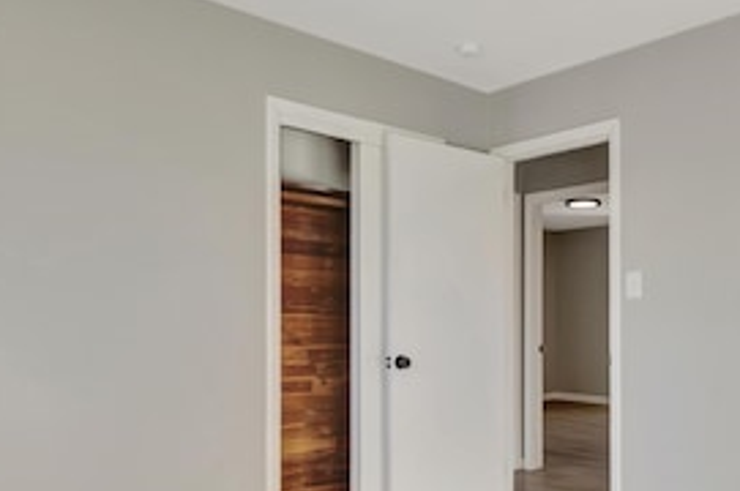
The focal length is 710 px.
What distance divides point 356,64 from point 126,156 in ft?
3.91

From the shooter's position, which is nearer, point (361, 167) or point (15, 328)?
point (15, 328)

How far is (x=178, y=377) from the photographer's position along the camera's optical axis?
3044 mm

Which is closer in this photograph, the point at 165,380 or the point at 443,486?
the point at 165,380

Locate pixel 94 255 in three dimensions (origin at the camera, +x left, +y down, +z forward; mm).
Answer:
(958, 55, 2921)

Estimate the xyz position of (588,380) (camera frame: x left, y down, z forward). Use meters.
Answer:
(-2.92, 1.80, 8.95)

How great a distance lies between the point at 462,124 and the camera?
13.3ft

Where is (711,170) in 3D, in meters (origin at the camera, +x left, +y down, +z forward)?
(-1.52, -0.34, 2.95)

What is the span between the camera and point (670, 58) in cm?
317

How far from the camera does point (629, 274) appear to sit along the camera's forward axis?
326cm

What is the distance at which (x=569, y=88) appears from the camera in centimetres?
369

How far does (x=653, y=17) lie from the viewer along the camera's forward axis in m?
3.03

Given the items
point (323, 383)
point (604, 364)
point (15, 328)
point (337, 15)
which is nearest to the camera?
point (15, 328)

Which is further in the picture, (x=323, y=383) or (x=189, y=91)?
(x=323, y=383)

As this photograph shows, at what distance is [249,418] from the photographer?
318 cm

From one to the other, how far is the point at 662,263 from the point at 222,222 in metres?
1.94

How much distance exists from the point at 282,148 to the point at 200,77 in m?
0.81

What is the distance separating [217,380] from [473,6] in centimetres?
190

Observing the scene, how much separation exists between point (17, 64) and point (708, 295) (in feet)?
9.08

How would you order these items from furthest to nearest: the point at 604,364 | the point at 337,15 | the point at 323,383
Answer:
the point at 604,364 → the point at 323,383 → the point at 337,15

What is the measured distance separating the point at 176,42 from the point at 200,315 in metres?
1.09

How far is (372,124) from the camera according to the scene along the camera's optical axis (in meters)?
3.69

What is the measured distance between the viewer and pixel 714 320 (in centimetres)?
286
